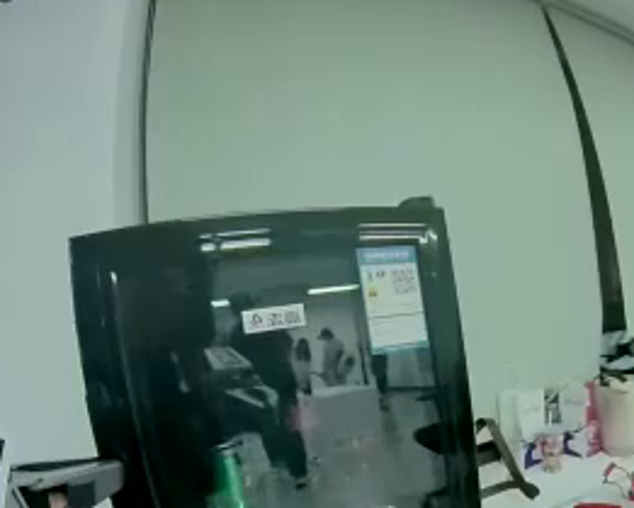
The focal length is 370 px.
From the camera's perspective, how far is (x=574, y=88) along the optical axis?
157.7 centimetres

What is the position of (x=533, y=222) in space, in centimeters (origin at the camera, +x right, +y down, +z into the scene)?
(81.8, -16.7, 132.6)

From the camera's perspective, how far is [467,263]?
1.230 meters

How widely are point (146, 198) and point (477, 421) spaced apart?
4.045 ft

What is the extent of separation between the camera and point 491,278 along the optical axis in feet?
4.035

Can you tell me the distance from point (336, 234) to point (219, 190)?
858 millimetres

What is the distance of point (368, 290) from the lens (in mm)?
384

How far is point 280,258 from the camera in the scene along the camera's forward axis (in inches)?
15.10

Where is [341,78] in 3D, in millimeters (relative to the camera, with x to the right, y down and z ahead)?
(72, -627, 1359)

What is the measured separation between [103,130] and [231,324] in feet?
3.039

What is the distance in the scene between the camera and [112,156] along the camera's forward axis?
99.4 cm

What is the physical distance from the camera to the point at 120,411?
31.1 cm

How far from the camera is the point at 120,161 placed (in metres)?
1.039

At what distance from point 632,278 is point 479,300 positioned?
0.874 meters

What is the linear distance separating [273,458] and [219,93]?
123.5cm

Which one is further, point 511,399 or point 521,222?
point 521,222

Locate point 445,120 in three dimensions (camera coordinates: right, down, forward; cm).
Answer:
(45.8, -51.9, 138.0)

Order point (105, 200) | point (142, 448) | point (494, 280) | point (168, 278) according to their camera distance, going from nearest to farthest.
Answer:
point (142, 448) → point (168, 278) → point (105, 200) → point (494, 280)

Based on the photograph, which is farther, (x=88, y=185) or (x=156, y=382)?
(x=88, y=185)

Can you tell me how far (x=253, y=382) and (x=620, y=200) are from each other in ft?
6.124

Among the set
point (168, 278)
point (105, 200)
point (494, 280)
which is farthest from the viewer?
point (494, 280)

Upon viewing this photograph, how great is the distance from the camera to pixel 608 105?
1594 mm
